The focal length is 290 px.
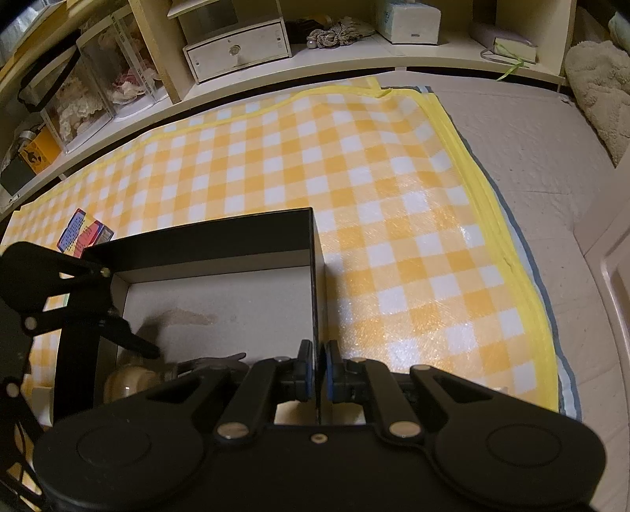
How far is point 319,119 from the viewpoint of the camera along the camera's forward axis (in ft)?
0.914

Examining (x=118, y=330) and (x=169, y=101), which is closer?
(x=118, y=330)

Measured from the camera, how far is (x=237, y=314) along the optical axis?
21.1cm

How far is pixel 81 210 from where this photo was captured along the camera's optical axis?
270 mm

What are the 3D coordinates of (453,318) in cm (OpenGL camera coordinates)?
(8.6, -3.0, -17.7)

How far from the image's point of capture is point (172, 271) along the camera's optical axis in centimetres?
21.8

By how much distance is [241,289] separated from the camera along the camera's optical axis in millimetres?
220

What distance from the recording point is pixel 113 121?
1.392 ft

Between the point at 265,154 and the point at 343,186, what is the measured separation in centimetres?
9.4

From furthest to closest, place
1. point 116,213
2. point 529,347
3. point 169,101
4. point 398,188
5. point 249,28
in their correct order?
1. point 169,101
2. point 249,28
3. point 116,213
4. point 398,188
5. point 529,347

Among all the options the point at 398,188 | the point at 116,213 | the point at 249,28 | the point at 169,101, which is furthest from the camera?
the point at 169,101

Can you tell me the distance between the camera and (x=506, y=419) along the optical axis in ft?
0.171

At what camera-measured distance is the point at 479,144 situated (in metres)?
0.280

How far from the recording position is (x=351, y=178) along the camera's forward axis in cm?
24.8

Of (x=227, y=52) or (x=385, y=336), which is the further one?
(x=227, y=52)

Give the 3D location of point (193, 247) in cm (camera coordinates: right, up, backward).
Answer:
(-8.4, 1.6, -17.9)

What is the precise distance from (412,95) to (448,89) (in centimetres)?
14.3

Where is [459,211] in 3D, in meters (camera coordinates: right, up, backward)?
(0.112, 0.050, -0.217)

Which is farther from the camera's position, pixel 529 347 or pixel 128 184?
pixel 128 184

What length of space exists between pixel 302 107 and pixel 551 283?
0.309 m

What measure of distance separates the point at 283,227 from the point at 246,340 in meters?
0.088

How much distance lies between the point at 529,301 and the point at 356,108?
24.9 cm

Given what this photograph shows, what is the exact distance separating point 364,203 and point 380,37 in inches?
16.75
